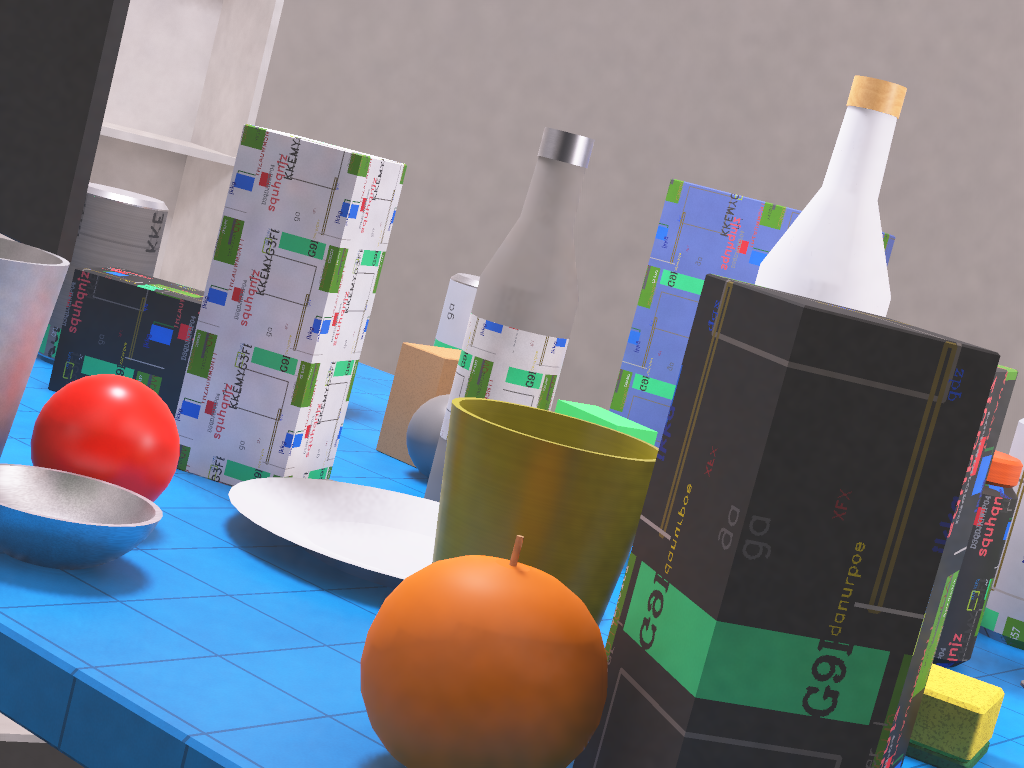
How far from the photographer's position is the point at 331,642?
27.60 inches

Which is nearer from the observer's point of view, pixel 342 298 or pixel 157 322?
pixel 342 298

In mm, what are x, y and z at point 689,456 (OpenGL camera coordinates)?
(59, -24, -578)

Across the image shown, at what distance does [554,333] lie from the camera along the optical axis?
1.003 meters

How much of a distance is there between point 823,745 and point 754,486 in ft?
0.301

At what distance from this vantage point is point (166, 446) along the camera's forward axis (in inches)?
30.78

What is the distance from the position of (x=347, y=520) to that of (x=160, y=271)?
1.835 metres

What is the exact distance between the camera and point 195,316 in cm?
104.9

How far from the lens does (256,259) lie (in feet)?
3.030

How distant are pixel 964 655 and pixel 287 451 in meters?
0.383

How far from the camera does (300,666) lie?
2.166 feet

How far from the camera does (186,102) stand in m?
2.625

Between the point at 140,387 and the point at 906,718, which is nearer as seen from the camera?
the point at 906,718

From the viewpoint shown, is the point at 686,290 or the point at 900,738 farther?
the point at 686,290

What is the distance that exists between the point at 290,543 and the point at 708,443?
333 millimetres

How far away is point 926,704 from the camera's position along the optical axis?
29.43 inches

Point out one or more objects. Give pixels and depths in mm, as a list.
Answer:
- bowl (69,503): 752 mm
- ball (109,434): 764 mm

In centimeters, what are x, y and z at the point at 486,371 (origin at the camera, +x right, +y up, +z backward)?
(-1.5, 0.7, -100.1)
